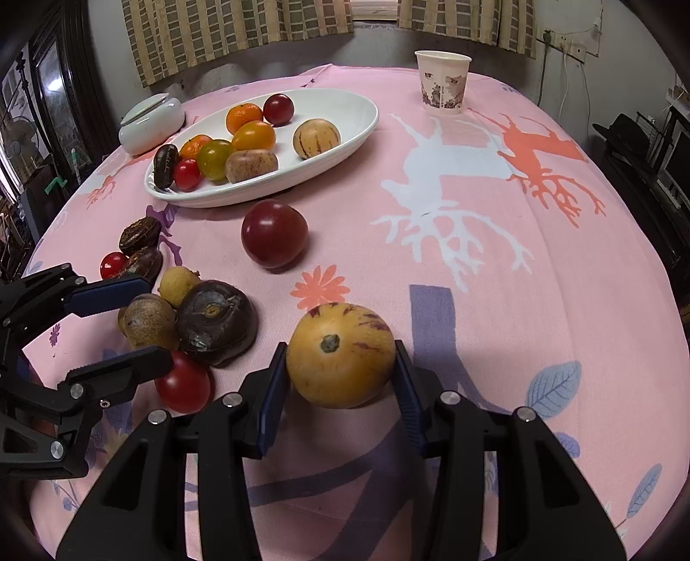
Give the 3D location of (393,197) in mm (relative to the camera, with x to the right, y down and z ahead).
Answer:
(38, -62, 186)

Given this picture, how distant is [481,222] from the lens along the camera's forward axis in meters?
0.162

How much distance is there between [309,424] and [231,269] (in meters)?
0.109

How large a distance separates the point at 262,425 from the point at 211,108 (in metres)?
0.520

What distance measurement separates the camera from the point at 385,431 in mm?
104

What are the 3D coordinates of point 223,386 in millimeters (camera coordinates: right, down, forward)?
(-62, 54, 121)

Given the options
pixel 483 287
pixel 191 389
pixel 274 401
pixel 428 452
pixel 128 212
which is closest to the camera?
pixel 428 452

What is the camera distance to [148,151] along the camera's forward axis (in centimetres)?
34.6

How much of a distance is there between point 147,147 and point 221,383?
456mm

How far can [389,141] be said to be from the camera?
0.770 ft

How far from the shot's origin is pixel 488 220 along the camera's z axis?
0.162 m

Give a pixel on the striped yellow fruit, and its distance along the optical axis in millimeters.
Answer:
(341,354), 96 millimeters

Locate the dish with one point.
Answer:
(345, 130)

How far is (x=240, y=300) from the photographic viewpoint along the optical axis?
130 mm

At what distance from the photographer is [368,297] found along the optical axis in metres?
0.143

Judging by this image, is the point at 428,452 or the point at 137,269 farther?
the point at 137,269

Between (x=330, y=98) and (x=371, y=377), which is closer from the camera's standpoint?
(x=371, y=377)

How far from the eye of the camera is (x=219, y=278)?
0.160 meters

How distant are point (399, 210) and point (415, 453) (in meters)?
0.149
